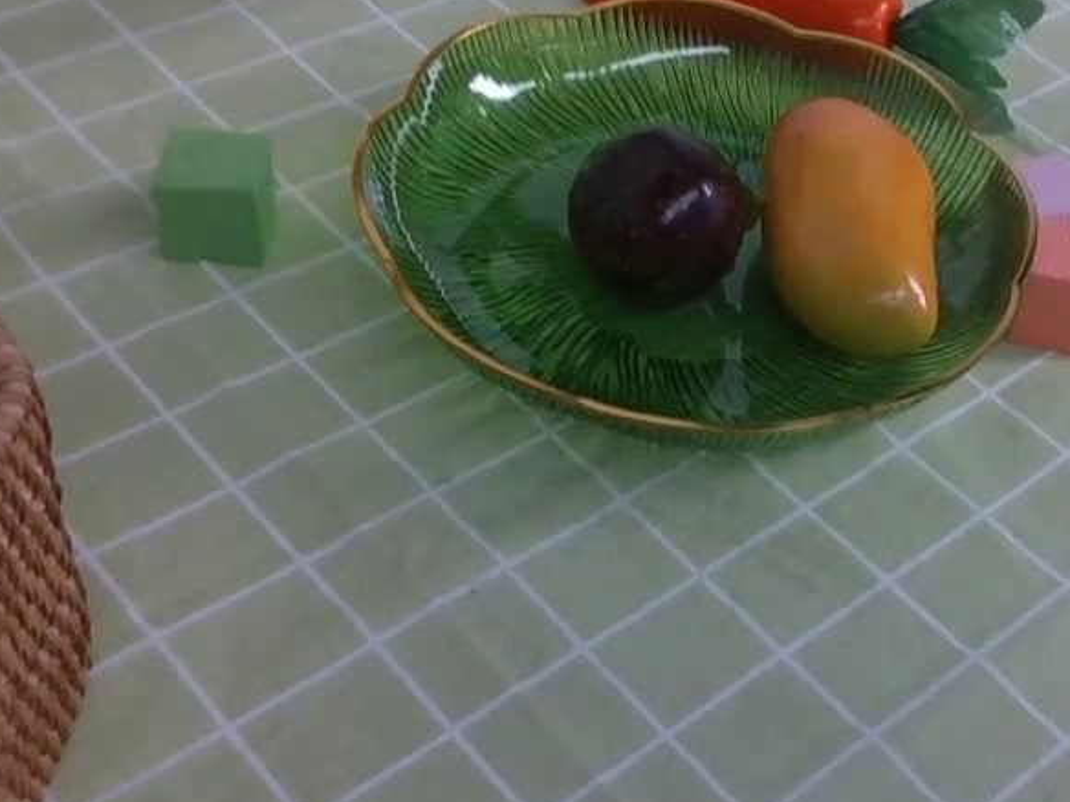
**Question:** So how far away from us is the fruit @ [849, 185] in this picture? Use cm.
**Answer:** Close to 56.7 centimeters.

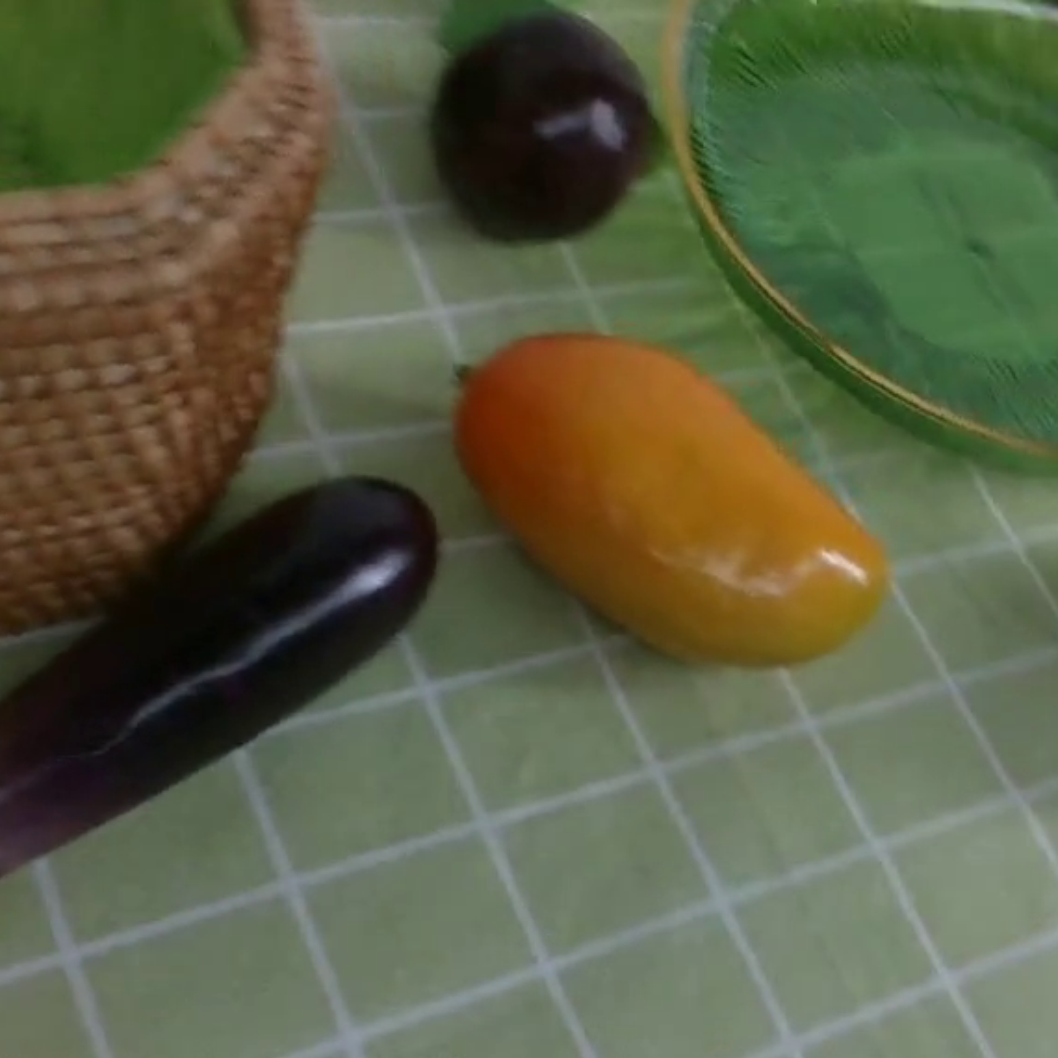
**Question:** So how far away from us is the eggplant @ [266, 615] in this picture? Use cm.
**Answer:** Close to 36.2 centimeters.

